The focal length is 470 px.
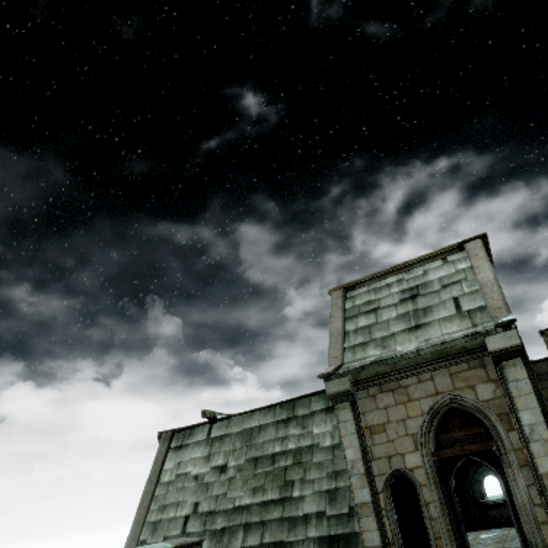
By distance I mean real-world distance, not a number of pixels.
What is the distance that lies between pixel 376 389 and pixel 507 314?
134 inches

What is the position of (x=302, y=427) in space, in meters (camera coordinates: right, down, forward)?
(0.92, 5.08, 14.66)

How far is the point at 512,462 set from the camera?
29.6 feet

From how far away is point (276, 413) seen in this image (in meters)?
15.8

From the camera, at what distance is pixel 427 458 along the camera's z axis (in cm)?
982

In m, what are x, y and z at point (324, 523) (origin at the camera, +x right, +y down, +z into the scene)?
(1.32, 6.63, 11.61)

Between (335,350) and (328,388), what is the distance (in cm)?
155

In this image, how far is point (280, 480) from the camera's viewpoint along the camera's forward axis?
44.0 feet

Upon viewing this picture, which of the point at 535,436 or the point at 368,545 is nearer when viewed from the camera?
the point at 535,436

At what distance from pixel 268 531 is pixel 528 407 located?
7548mm

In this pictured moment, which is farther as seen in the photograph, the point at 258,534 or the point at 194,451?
the point at 194,451

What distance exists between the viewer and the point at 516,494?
8.82m

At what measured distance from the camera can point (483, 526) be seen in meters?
17.6

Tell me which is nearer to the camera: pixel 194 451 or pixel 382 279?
pixel 382 279

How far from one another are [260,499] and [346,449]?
428 centimetres

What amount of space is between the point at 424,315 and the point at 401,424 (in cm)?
301

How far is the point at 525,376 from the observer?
30.8 ft

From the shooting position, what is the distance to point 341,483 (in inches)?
485

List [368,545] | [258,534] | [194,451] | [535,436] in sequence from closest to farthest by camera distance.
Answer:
[535,436], [368,545], [258,534], [194,451]

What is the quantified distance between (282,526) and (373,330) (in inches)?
235

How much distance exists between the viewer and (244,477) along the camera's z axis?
560 inches

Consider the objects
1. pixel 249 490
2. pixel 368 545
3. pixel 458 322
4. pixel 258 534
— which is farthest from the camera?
pixel 249 490

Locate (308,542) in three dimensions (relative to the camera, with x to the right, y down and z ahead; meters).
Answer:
(0.89, 7.04, 11.40)
